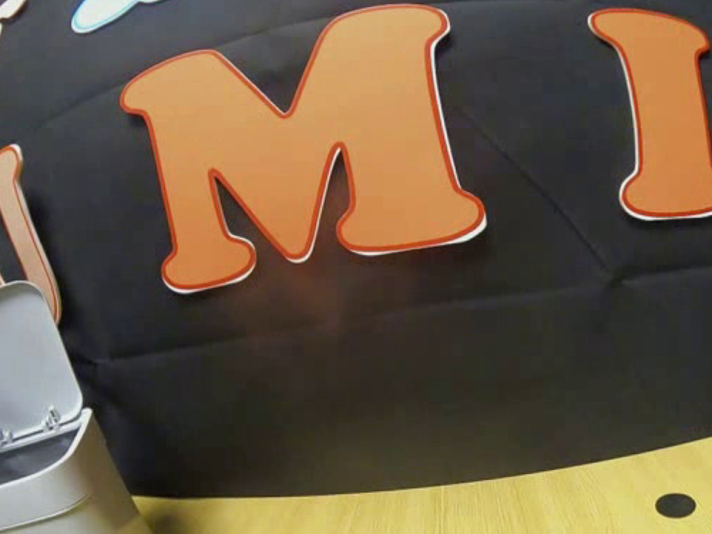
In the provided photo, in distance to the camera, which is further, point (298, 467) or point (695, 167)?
point (298, 467)

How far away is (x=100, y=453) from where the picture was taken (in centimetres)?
43.0

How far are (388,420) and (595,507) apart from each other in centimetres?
32.8

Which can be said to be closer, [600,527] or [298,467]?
[600,527]

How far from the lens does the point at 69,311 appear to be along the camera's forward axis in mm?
614

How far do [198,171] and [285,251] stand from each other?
0.529ft

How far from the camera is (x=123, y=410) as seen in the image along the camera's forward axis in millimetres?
644

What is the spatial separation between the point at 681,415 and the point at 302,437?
0.579 metres

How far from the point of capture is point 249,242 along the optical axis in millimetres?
554

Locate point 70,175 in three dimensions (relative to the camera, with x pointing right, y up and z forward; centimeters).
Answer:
(-41.3, 17.2, 56.6)

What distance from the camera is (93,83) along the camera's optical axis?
53.1cm

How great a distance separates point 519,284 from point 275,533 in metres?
0.544

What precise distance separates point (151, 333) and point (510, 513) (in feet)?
1.910

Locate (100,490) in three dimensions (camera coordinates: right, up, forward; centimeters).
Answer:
(-28.4, -24.8, 38.1)

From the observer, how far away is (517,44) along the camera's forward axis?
1.531ft

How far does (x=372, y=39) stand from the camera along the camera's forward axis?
483 millimetres

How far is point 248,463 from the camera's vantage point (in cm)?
64.1

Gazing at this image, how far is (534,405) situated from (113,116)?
734 mm

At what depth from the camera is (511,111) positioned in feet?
1.595

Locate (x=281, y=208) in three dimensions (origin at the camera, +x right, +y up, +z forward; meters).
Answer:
(-0.089, 0.081, 0.540)
